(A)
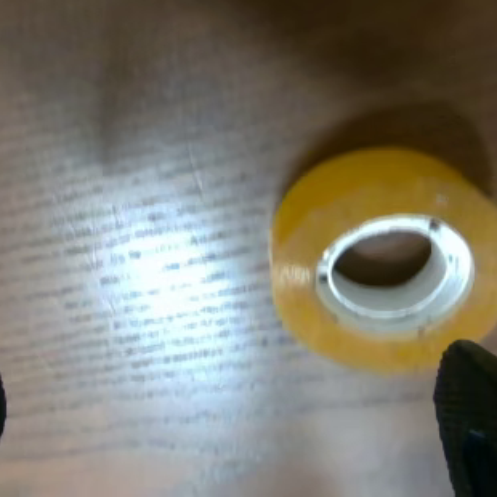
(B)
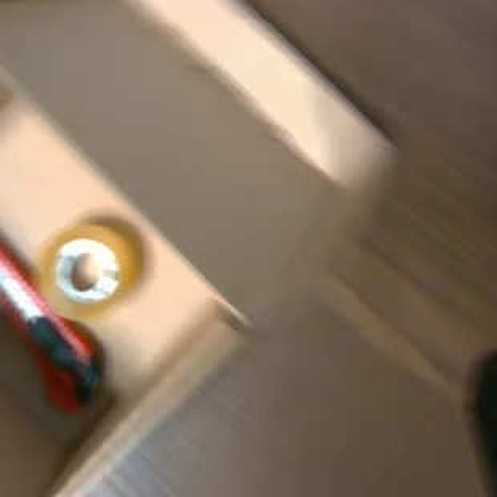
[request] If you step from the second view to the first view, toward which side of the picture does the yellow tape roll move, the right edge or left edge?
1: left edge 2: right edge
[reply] 2
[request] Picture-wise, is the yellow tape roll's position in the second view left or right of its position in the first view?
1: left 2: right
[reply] 1
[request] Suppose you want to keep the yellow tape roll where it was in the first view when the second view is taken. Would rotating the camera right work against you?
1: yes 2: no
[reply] 1
